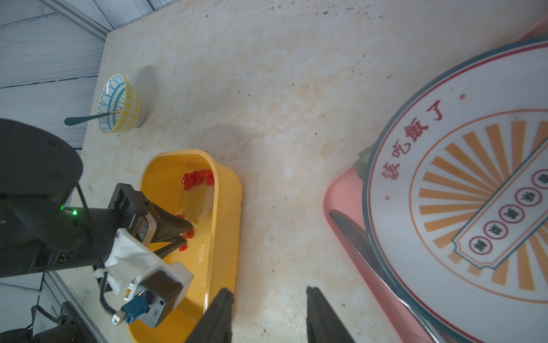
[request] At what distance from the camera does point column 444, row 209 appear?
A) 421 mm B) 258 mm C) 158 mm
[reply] C) 158 mm
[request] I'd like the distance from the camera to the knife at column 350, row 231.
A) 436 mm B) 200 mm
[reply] B) 200 mm
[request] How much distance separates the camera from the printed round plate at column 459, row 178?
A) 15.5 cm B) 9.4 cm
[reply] A) 15.5 cm
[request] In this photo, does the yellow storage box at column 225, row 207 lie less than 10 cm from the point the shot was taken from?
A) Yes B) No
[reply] B) No
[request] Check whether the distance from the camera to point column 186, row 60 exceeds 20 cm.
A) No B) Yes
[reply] B) Yes
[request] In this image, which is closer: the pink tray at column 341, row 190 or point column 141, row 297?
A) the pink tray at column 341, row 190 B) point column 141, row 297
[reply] B) point column 141, row 297
